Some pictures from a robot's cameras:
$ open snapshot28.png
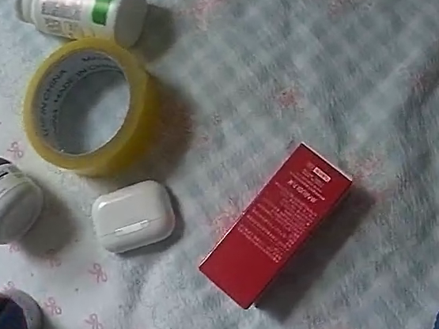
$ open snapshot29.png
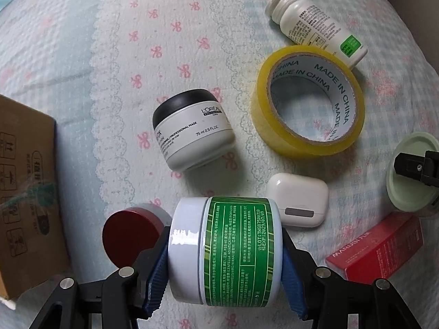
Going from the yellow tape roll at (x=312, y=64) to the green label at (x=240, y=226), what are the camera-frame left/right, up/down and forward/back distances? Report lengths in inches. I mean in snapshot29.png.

left 2.8; down 4.9; back 2.3

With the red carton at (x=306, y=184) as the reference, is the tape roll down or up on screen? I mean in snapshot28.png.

up

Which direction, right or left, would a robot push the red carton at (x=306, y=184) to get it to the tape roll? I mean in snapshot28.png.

left

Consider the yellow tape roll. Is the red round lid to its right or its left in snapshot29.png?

left

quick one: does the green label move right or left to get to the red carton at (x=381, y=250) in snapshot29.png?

right

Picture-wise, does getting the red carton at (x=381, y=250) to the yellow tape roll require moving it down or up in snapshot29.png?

up

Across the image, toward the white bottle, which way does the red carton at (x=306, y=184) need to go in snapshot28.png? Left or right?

left

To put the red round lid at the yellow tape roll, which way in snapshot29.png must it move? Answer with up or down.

up

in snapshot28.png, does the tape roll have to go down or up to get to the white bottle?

up

